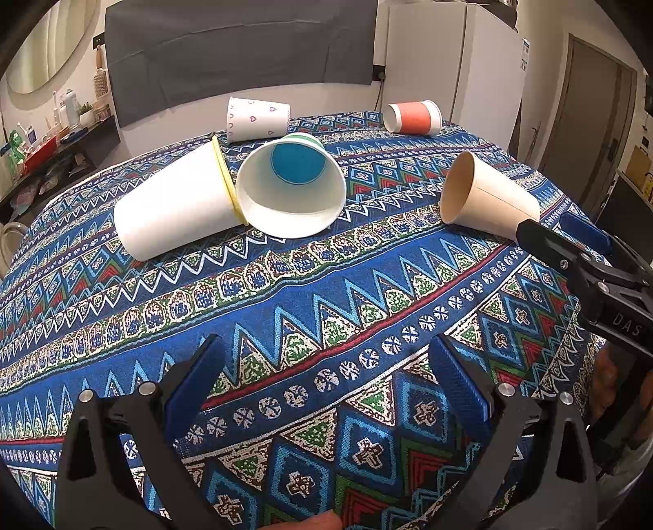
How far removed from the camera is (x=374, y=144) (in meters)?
0.34

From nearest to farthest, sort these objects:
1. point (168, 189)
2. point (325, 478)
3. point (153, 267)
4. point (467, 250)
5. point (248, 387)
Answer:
point (325, 478)
point (248, 387)
point (168, 189)
point (153, 267)
point (467, 250)

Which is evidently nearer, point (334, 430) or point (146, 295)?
point (334, 430)

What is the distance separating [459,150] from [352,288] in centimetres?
38.1

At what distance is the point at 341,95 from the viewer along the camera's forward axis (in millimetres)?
960

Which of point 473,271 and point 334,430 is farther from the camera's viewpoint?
point 473,271

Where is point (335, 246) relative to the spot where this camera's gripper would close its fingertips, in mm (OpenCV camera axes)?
(7, -48, 49)

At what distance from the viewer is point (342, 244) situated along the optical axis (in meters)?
0.18

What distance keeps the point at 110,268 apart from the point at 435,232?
0.914 feet

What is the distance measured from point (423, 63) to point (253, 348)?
1.13 meters

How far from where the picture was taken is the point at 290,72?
2.629 ft

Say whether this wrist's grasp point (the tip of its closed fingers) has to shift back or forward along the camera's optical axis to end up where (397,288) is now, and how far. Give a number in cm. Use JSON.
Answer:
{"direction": "forward", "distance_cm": 2.6}

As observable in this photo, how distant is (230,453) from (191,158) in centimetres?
17.0

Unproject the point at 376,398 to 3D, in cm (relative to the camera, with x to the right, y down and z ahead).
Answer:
(2.5, 6.5, 10.9)

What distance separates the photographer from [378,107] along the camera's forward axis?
3.490 ft

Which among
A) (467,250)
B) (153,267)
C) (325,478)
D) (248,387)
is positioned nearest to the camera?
(325,478)

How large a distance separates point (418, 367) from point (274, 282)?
98 mm

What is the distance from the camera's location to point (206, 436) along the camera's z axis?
8.9 centimetres

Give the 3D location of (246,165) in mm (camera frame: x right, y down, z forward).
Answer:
(-52, -65, 149)

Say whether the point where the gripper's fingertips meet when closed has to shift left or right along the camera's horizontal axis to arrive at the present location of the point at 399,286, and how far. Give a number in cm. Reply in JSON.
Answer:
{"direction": "right", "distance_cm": 4.8}

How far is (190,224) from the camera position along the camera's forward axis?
143 mm

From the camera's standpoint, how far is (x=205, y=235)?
159mm

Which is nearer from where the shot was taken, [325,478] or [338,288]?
[325,478]

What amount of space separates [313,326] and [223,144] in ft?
1.04

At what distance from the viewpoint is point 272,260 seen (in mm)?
167

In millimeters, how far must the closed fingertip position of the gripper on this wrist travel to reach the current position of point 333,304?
20

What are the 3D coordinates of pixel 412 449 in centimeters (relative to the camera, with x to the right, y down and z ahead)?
(4.0, 8.6, 8.9)
